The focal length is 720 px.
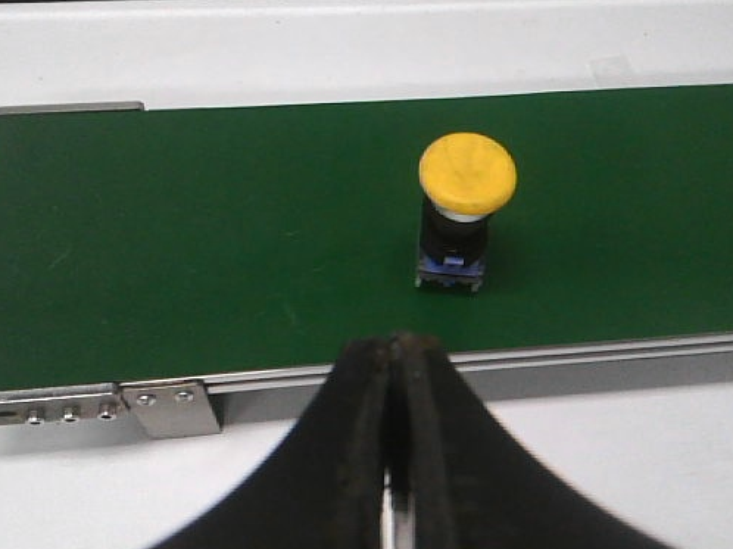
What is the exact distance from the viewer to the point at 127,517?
0.353 meters

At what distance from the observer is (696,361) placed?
1.313 ft

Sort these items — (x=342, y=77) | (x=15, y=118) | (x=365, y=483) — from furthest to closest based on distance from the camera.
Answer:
(x=342, y=77), (x=15, y=118), (x=365, y=483)

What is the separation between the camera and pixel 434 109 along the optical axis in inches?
15.34

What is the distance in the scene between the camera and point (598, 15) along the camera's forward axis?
526 millimetres

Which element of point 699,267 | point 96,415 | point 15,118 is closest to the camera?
point 96,415

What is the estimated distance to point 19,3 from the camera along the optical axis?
1.658 ft

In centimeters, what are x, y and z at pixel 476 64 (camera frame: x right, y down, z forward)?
(7.7, -14.7, 49.9)

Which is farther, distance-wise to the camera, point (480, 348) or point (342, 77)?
point (342, 77)

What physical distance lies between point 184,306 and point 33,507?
0.397 ft

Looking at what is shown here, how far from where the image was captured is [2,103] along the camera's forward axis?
46.4 cm

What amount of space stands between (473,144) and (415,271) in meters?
0.078

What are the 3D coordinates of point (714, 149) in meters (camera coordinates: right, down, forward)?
(0.186, -0.067, 0.382)

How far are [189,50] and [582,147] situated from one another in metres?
0.275

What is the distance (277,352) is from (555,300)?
129 mm

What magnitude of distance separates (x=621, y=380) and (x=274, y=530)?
36.4cm

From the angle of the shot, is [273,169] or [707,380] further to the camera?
[707,380]

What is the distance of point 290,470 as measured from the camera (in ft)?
0.244

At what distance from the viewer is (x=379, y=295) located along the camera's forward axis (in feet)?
1.096

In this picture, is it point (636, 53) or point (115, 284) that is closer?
point (115, 284)

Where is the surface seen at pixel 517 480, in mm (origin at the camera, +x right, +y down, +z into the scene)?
(15, 20, 72)

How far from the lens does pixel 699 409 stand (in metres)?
0.388

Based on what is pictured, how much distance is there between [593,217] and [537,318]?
0.218ft
